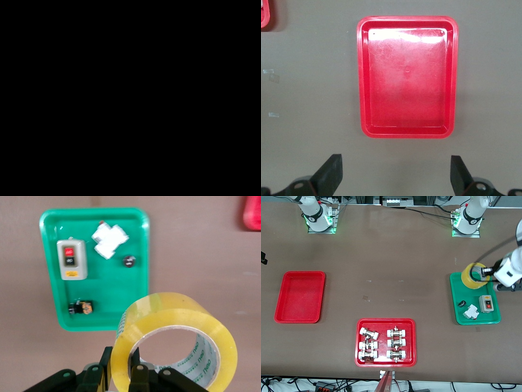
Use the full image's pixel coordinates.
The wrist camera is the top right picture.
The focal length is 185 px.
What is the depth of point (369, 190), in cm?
59.6
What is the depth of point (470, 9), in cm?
49.1
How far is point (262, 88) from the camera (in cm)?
54.0
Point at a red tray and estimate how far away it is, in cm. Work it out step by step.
Location: (408, 21)
Opposite edges: (407, 16), (407, 138)
Apparent size = 138 - 16 = 122 px
Real size: about 33.1 cm
Depth = focal length * real size / apparent size = 185 * 33.1 / 122 = 50.2 cm
